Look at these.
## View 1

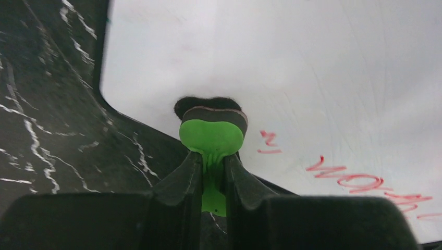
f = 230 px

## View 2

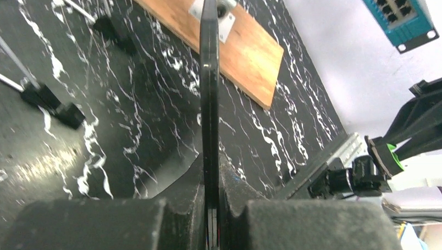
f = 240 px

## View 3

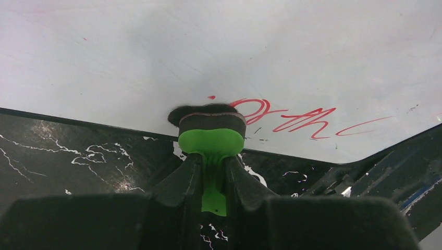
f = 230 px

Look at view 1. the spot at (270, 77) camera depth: 0.147 meters
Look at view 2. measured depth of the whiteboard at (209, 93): 0.070 meters
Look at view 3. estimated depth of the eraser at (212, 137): 0.120 meters
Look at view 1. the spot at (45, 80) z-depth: 0.144 meters
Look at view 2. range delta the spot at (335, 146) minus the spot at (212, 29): 0.657 meters
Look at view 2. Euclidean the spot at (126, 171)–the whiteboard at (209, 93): 0.300 meters
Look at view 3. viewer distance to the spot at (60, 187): 0.152 meters
